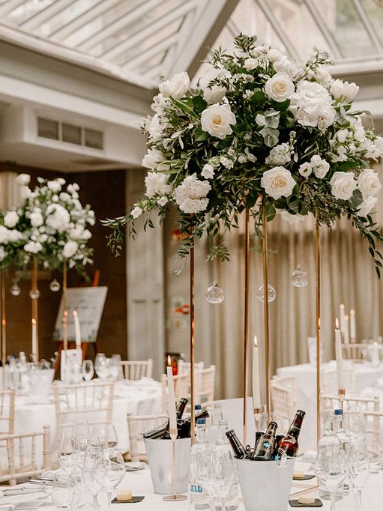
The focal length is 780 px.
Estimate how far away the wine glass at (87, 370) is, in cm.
604.7
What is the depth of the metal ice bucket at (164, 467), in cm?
258.2
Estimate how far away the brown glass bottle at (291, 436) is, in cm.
238.1
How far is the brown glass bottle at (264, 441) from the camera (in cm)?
227.1
